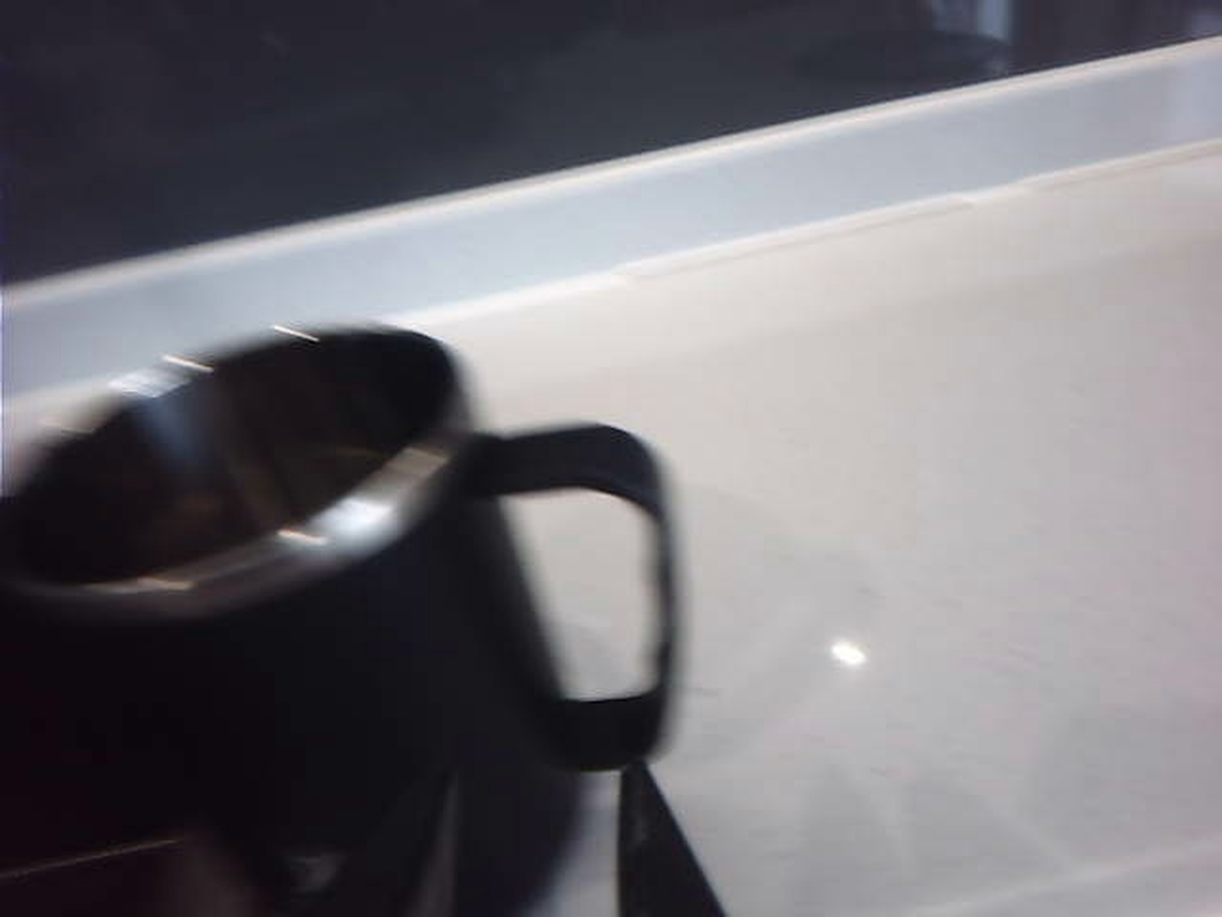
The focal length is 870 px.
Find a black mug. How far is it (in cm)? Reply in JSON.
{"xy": [260, 572], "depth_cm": 12.3}
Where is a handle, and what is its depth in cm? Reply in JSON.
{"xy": [604, 734], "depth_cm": 19.0}
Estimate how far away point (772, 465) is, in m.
0.314
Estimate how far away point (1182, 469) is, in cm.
27.6
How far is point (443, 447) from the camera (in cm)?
14.0
